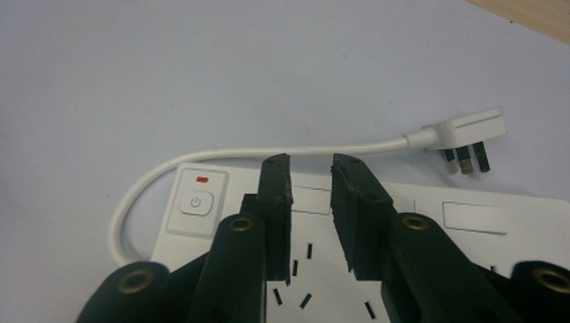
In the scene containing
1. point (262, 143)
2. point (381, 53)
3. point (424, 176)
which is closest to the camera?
point (424, 176)

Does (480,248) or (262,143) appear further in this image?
(262,143)

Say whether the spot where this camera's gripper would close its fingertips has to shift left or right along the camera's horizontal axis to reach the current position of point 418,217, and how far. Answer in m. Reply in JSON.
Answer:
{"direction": "right", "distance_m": 0.025}

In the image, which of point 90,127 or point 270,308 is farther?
point 90,127

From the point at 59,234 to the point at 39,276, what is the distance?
0.026 meters

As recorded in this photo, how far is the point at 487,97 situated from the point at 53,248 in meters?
0.310

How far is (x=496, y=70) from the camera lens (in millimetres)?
212

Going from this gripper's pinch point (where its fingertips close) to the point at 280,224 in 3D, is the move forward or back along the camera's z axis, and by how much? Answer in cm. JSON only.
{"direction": "back", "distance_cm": 3.5}

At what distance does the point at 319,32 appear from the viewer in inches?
9.59

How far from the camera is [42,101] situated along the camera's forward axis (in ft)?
0.783

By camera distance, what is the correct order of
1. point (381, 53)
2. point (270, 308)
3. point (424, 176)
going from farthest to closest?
point (381, 53) → point (424, 176) → point (270, 308)

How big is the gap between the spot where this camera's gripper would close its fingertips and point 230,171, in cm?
7.1

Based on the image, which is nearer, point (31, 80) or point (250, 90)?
point (250, 90)

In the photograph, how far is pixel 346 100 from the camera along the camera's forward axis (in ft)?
0.702

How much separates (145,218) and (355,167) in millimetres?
153

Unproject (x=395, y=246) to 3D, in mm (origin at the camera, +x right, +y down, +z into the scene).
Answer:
(26, 20, 68)

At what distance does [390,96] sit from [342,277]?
0.443ft

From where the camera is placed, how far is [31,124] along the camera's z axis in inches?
9.04

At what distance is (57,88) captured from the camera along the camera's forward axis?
0.798 feet

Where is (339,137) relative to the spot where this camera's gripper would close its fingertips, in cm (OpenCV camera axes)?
(2.9, -2.5, 8.9)

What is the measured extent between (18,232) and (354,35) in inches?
11.14

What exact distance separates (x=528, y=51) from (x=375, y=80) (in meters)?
0.116

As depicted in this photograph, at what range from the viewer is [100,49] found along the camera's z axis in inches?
10.16

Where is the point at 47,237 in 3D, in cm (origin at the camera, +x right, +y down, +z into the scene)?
(-15.5, 5.0, 19.0)

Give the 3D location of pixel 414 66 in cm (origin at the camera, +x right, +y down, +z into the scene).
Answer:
(9.9, -7.3, 22.1)

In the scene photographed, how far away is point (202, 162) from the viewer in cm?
20.1

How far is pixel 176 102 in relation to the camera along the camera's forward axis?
22.6cm
